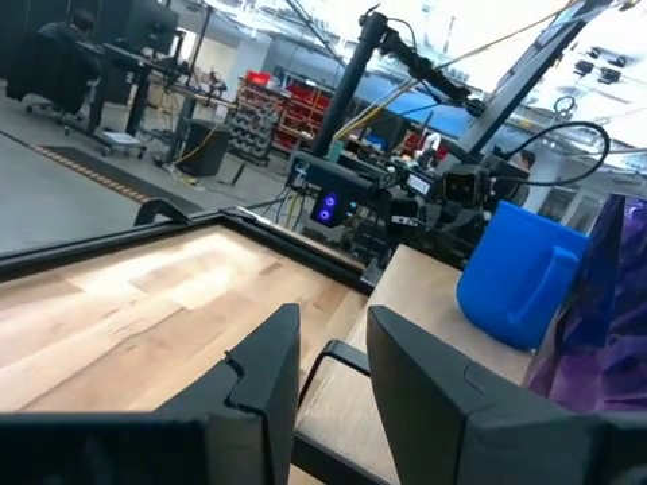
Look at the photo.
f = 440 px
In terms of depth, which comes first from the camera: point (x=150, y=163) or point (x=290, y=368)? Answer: Point (x=290, y=368)
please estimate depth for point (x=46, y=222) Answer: 2.409 m
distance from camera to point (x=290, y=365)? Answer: 0.078 m
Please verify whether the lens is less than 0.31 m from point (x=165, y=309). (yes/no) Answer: No
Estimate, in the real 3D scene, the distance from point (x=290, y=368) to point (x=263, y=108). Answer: 5.221 m
